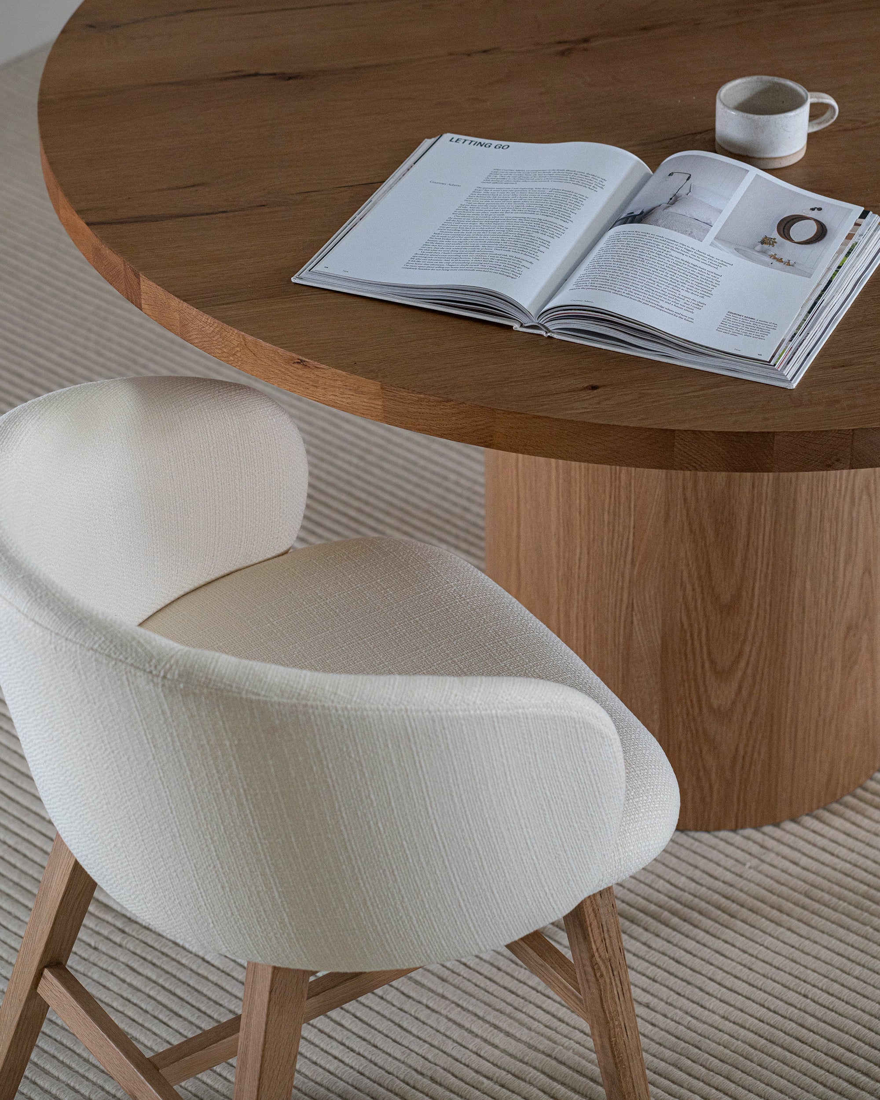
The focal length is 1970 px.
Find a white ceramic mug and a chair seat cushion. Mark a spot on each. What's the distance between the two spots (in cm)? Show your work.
White ceramic mug: at (767, 120), depth ≈ 181.3 cm
Chair seat cushion: at (414, 639), depth ≈ 166.7 cm
Offset across the image ≈ 57.0 cm
Depth offset = 181.3 - 166.7 = 14.6 cm
Straight-line distance = sqrt(offset across the image^2 + depth offset^2) = sqrt(57.0^2 + 14.6^2) = 58.8 cm
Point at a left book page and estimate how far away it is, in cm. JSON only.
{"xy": [478, 223], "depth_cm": 172.2}
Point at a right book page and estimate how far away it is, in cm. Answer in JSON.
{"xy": [712, 256], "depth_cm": 166.4}
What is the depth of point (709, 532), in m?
1.90
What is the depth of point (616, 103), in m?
1.96
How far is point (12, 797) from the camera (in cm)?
222.5
